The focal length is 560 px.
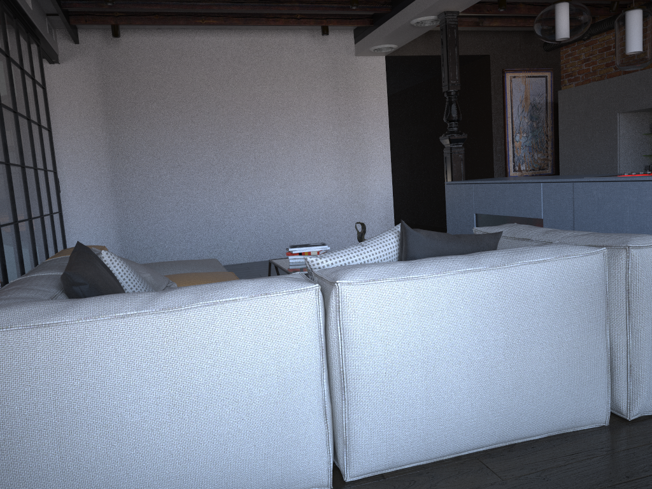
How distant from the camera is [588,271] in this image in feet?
6.43

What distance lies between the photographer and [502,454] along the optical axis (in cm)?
189

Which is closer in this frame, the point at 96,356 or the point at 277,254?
the point at 96,356

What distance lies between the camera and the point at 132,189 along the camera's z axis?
21.0 feet

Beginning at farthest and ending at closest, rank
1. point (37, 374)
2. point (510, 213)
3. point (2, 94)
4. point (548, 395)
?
point (510, 213), point (2, 94), point (548, 395), point (37, 374)

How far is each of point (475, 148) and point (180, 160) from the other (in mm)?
4150

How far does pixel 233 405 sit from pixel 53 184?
13.9ft

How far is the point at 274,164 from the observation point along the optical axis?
22.4 ft

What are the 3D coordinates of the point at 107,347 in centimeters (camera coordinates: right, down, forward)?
(-59, 27, 152)

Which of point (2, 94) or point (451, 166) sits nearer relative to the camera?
point (2, 94)

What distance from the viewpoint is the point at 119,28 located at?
5.67 metres

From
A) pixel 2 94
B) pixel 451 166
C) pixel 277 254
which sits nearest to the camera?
pixel 2 94

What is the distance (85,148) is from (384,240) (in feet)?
16.7

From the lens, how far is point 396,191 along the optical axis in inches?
430

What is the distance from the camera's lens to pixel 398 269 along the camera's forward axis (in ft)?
6.02

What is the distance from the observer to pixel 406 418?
1.77m

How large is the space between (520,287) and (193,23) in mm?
5029

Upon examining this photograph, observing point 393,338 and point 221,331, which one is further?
point 393,338

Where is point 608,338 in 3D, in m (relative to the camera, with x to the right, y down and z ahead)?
(1.01, 0.32, 2.02)

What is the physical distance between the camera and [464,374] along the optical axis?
180 centimetres

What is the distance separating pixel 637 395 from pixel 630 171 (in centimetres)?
490

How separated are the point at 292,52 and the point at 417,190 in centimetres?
407

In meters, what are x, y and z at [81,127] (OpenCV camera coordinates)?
(-2.68, -1.33, 6.19)
